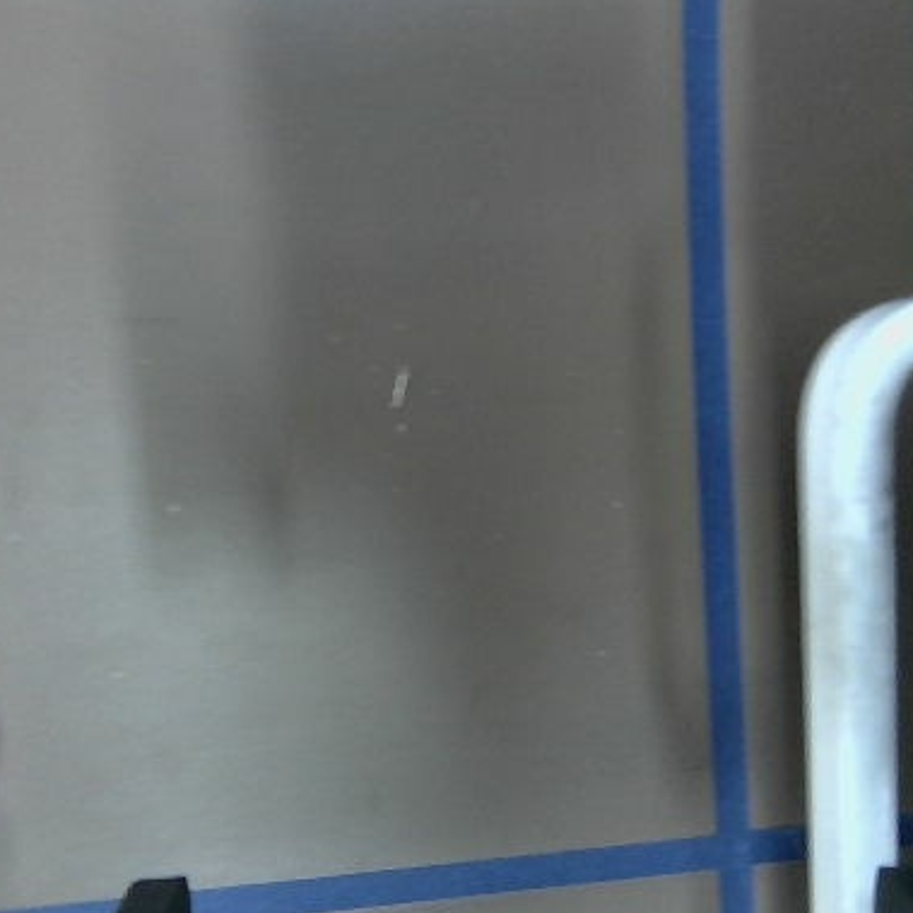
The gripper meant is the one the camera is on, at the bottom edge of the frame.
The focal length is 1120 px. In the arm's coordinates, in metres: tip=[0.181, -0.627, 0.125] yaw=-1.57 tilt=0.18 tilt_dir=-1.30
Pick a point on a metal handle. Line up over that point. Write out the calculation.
Metal handle: at (856, 637)
Spot straight below the gripper: (401, 681)
Error right in the image ≈ 0.067 m
Error up in the image ≈ 0.029 m
Image right, in the arm's axes = (cos(yaw), sin(yaw)) = (cos(-1.57), sin(-1.57)) = (0.001, -1.000)
Image up, in the arm's axes = (-sin(yaw), cos(yaw)) = (1.000, 0.001)
Move = error right × image right + error up × image up = 0.067 × (0.001, -1.000) + 0.029 × (1.000, 0.001) = (0.029, -0.067) m
Goal = tip + move = (0.181, -0.627) + (0.029, -0.067) = (0.210, -0.694) m
Distance to move = √(0.029² + (-0.067)²) = 0.073 m
Lined up before moving (within 0.02 m)? 0.073 ≥ 0.02, so no
